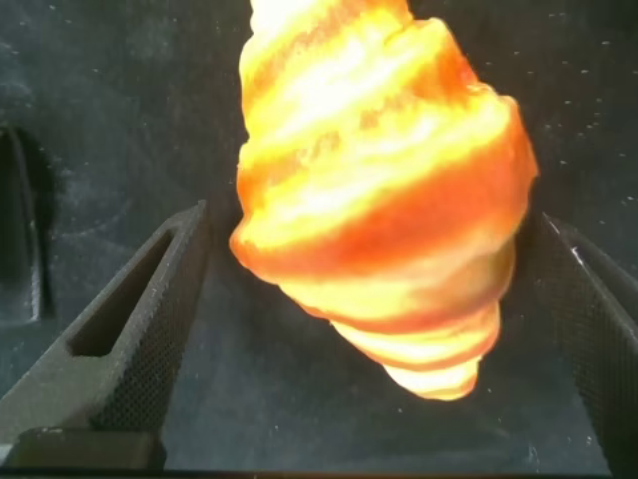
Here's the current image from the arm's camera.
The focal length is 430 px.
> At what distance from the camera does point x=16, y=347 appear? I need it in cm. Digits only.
16.9
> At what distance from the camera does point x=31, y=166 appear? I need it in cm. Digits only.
13.7
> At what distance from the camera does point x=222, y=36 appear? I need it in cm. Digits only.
12.0
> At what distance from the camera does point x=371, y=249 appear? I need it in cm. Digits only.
9.5
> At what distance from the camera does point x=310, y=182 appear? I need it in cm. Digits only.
9.6
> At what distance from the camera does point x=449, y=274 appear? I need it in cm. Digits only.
10.3
